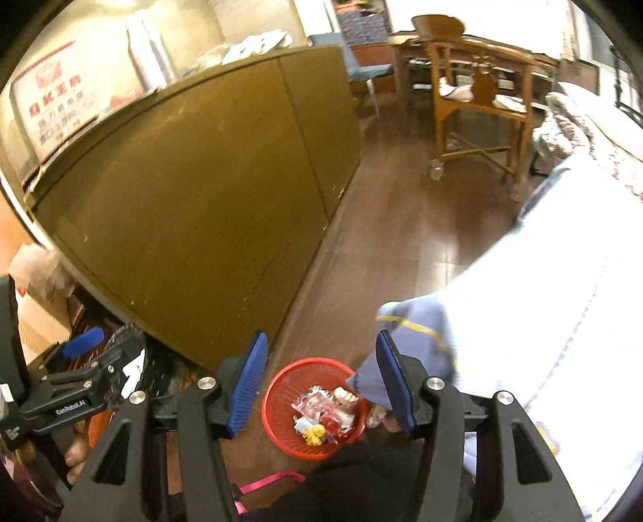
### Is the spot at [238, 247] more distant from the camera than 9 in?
Yes.

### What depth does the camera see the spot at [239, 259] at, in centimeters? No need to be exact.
48 cm.

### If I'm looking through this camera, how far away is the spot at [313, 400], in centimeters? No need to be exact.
52 cm.

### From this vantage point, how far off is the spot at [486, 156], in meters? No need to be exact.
0.93 m.

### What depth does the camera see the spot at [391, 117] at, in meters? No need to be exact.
1.70 m.

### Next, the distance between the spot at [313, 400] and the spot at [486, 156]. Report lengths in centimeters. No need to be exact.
127 cm.

